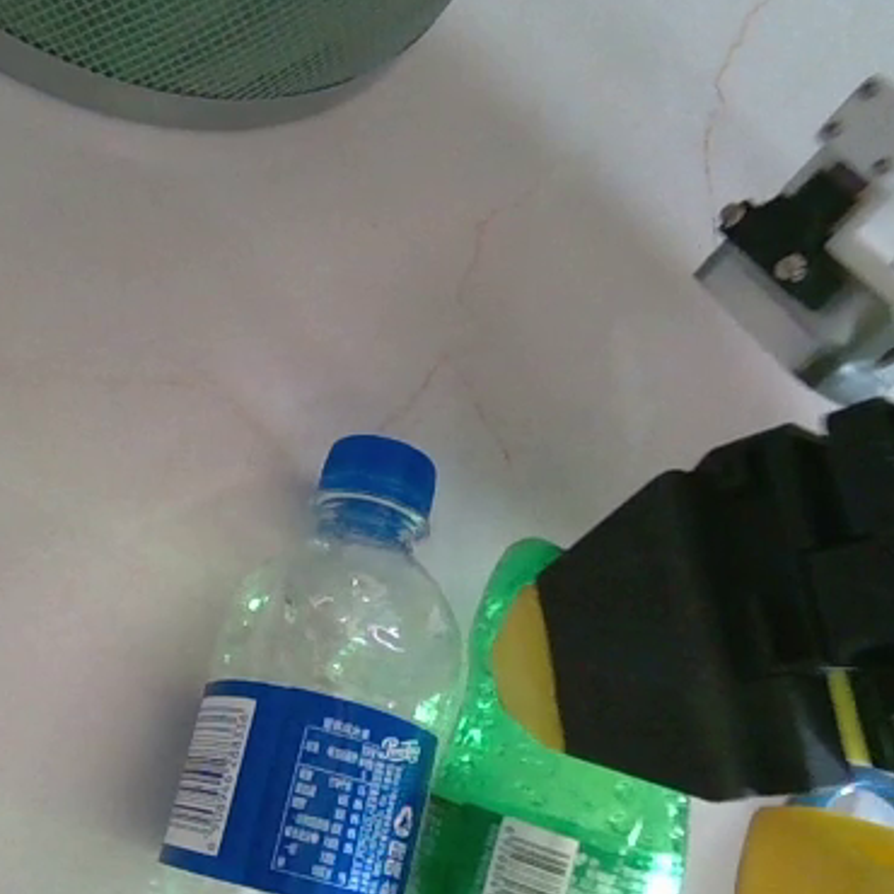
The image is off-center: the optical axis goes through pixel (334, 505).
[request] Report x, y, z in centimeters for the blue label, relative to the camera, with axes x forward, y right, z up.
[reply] [19.6, -0.7, -5.8]
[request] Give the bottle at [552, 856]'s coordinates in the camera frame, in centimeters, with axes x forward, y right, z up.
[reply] [20.5, 4.7, -7.6]
